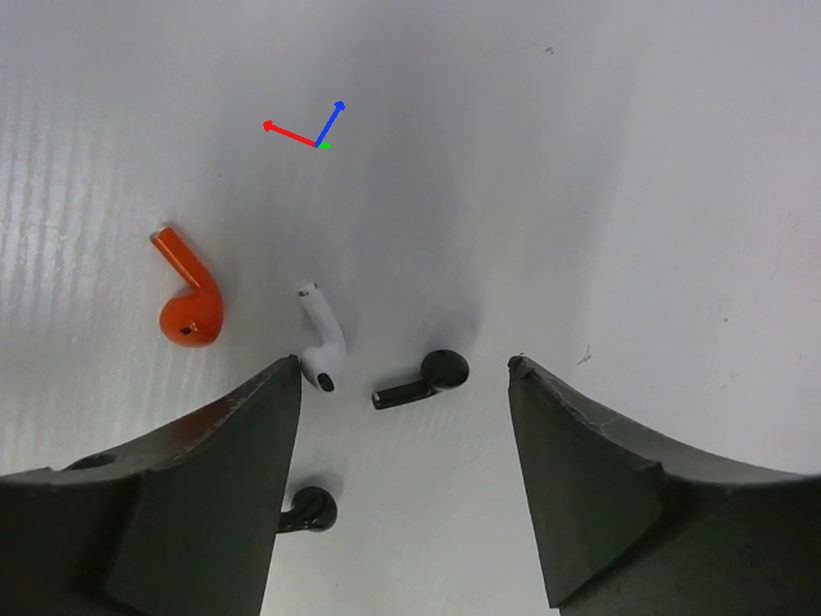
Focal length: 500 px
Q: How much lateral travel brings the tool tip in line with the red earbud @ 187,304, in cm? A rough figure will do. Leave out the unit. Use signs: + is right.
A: -6
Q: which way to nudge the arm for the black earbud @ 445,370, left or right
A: right
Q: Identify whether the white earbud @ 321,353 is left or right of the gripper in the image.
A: left
